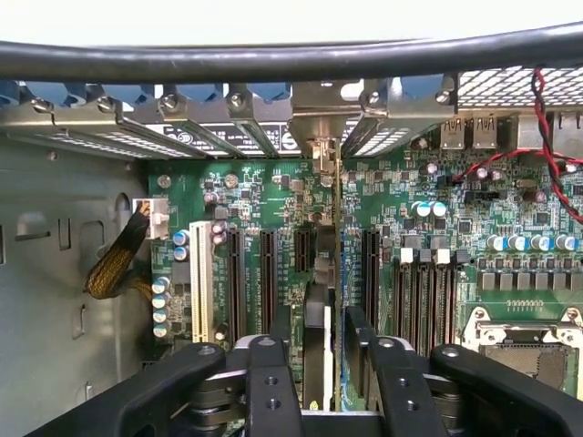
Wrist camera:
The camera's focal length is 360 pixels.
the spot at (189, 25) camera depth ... 2.6 in
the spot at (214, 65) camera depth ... 2.8 in
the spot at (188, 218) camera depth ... 8.9 in
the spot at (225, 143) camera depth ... 6.6 in
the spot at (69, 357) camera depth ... 6.4 in
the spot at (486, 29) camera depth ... 2.5 in
